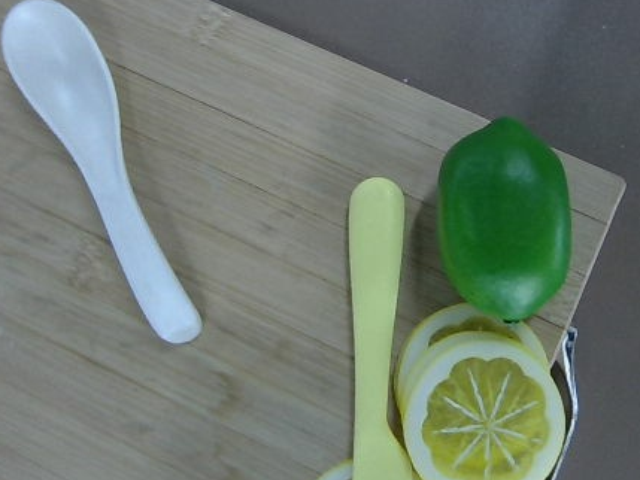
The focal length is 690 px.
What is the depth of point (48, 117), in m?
0.275
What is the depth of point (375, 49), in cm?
30.6
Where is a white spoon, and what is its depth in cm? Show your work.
Pixel: (90, 176)
Edge pixels: (22, 2), (201, 324)
Size in the image = √((201 - 22)² + (324 - 2)²) = 368 px
Actual size ≈ 14.7 cm
Distance = focal length · actual size / size in the image = 690 · 14.7 / 368 = 27.6 cm
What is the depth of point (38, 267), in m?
0.281
